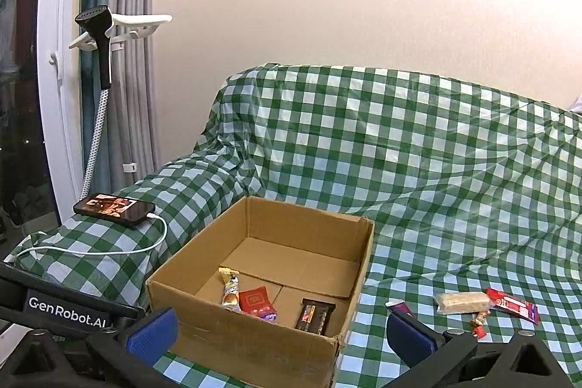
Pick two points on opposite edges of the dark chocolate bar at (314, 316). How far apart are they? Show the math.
Real size ~ 4.7 cm
Opposite edges: (300, 312), (329, 320)
Size in pixels = sqrt((329 - 300)**2 + (320 - 312)**2) = 30 px
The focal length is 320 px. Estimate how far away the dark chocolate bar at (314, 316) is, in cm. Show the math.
Distance from the camera = focal length * real size / size in pixels = 320 * 4.7 / 30 = 50.1 cm
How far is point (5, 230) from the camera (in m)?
1.108
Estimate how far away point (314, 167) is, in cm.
83.4
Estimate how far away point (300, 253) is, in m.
0.680
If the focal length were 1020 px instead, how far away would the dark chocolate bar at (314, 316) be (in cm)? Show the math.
Distance from the camera = focal length * real size / size in pixels = 1020 * 4.7 / 30 = 159.8 cm
